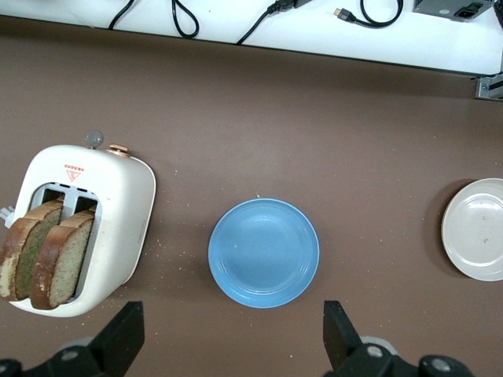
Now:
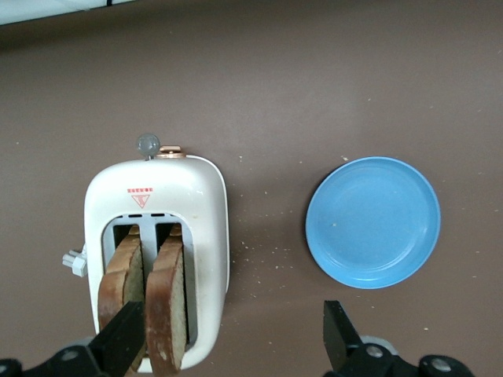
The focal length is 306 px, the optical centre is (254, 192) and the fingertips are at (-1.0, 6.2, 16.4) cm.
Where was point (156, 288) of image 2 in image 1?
[54, 236]
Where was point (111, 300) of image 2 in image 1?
[17, 235]
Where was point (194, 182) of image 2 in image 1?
[117, 174]
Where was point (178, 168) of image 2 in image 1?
[109, 160]
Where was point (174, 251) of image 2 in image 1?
[83, 218]
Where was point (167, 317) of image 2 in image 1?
[55, 259]
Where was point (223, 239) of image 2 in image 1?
[133, 227]
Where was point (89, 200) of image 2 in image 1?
[33, 165]
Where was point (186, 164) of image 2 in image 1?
[118, 160]
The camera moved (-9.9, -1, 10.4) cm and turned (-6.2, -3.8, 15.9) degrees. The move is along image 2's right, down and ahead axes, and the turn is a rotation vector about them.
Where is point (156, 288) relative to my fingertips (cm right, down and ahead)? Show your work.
Match in image 1: (54, 236)
Lens distortion: small
With the camera's turn undone = (54, 236) rotated by (6.2, 3.8, -15.9) degrees = (99, 249)
Disparity in x = 99 - 156 = -57 px
Pixels from centre = 99 - 254 = -155 px
Depth = (focal length × move right - pixels from centre × move ahead) / disparity = (306 × (-9.9) - (-155) × 10.4) / (-57) = (-3029.4 - (-1612)) / (-57) = -1417.4 / (-57) = 24.9 cm
Right of the camera = (x - centre x) × depth / focal length = (156 - 254) × 24.9 / 306 = -8.0 cm
Down from the camera = (y - centre y) × depth / focal length = (288 - 192) × 24.9 / 306 = 7.8 cm
Offset = (right, down, depth) - fingertips = (-8.0, 7.8, 24.9) - (-1.0, 6.2, 16.4) = (-7.0, 1.6, 8.5) cm
If I closed now, would that point be between the fingertips? no
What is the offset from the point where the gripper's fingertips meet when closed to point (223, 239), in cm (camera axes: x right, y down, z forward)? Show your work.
Match in image 1: (133, 227)
Lens distortion: small
With the camera's turn undone = (133, 227) rotated by (6.2, 3.8, -15.9) degrees = (166, 222)
Disparity in x = 166 - 223 = -57 px
Pixels from centre = 166 - 254 = -88 px
Depth = (focal length × move right - pixels from centre × move ahead) / disparity = (306 × (-9.9) - (-88) × 10.4) / (-57) = (-3029.4 - (-915.2)) / (-57) = -2114.2 / (-57) = 37.1 cm
Right of the camera = (x - centre x) × depth / focal length = (223 - 254) × 37.1 / 306 = -3.8 cm
Down from the camera = (y - centre y) × depth / focal length = (239 - 192) × 37.1 / 306 = 5.7 cm
Offset = (right, down, depth) - fingertips = (-3.8, 5.7, 37.1) - (-1.0, 6.2, 16.4) = (-2.8, -0.5, 20.7) cm
If I closed now, would that point be between the fingertips? no
